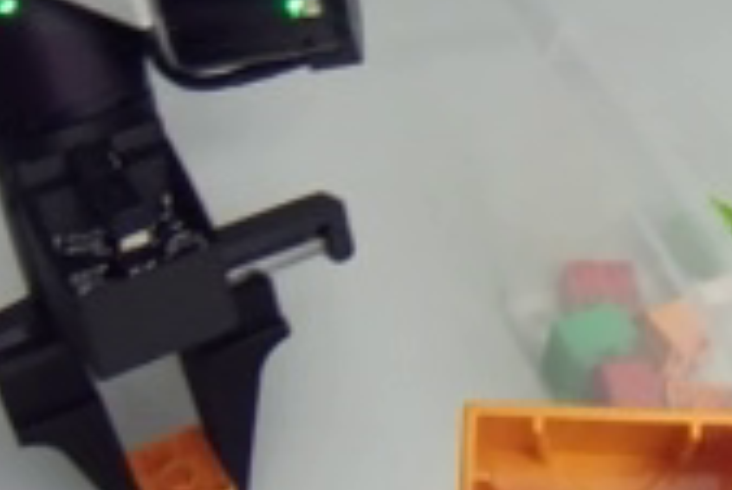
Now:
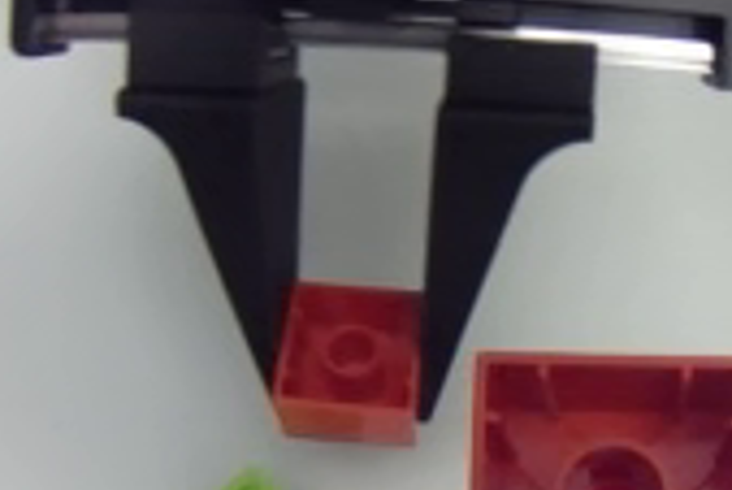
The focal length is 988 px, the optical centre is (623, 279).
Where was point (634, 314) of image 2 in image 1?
out of view
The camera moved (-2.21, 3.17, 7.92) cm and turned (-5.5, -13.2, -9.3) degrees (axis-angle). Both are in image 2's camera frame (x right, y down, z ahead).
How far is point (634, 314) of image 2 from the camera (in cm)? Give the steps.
Same point in image 1: out of view, so can't triangulate
Depth by eye ≈ 29.6 cm
